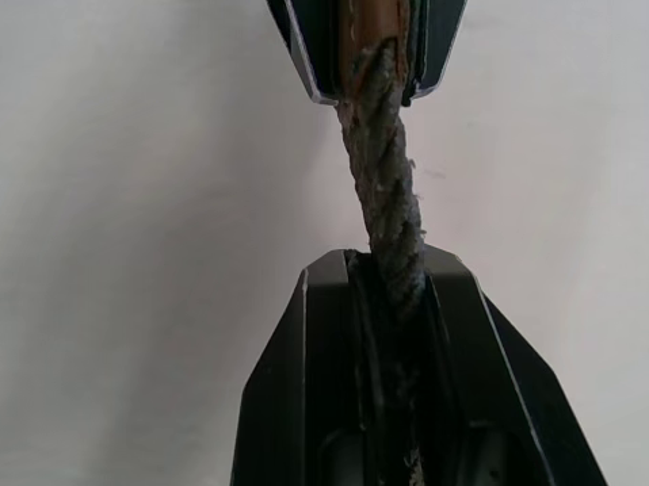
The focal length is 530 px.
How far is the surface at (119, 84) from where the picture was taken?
About 0.147 m.
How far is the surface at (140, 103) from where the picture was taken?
About 0.146 m.
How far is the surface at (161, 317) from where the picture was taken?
About 0.133 m.
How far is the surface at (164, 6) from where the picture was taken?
About 0.150 m.
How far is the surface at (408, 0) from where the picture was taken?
About 0.070 m.
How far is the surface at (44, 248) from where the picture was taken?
About 0.139 m.
